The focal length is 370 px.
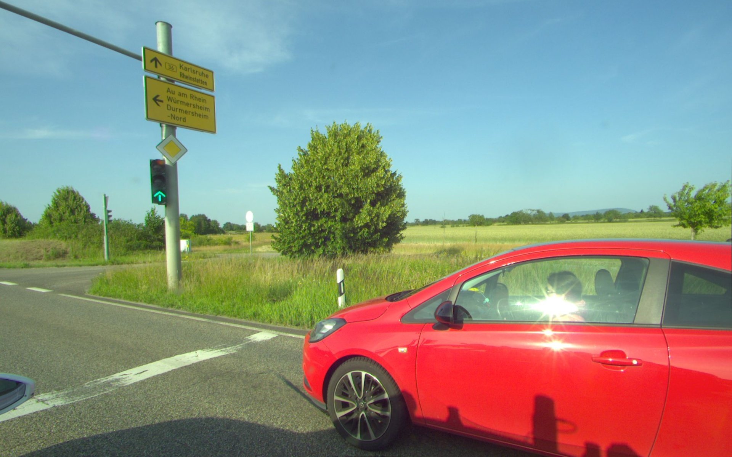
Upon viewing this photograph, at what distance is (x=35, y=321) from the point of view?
270 inches

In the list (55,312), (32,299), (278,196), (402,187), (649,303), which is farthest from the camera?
(402,187)

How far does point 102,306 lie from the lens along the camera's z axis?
27.8 ft

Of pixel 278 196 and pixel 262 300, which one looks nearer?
pixel 262 300

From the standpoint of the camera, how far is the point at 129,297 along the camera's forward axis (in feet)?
30.9

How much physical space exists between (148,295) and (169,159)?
3.55 meters

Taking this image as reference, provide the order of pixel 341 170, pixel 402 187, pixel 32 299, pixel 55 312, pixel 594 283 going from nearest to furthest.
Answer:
pixel 594 283 → pixel 55 312 → pixel 32 299 → pixel 341 170 → pixel 402 187

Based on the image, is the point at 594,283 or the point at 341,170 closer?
the point at 594,283

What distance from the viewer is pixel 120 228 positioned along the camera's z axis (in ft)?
97.4

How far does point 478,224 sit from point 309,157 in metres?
26.4

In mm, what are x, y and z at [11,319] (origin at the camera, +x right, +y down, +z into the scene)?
(-6660, 1512, 7016)

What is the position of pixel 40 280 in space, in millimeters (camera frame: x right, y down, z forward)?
(-11848, 1581, 13619)

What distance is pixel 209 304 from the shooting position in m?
8.06

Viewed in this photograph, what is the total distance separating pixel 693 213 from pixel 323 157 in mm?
20083

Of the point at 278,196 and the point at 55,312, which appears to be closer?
the point at 55,312

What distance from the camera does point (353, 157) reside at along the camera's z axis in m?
18.3

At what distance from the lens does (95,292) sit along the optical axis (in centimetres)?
1046

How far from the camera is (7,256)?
81.6ft

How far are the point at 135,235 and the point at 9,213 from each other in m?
30.7

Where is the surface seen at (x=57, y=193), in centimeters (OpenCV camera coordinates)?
(-3154, -416, 3825)

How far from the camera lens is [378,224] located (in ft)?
57.9

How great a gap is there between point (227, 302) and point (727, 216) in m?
25.5

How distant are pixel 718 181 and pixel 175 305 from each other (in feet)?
88.1
